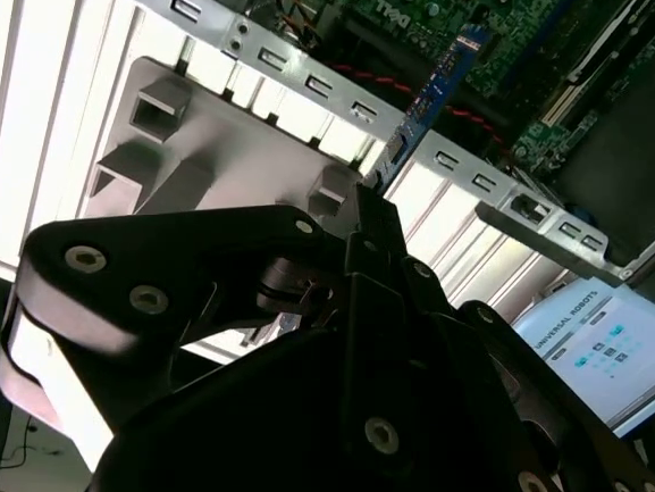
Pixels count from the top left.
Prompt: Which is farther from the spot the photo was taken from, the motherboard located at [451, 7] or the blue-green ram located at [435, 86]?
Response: the motherboard

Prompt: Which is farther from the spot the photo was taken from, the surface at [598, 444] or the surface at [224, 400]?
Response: the surface at [598, 444]

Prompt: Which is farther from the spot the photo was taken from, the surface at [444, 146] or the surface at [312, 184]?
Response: the surface at [312, 184]

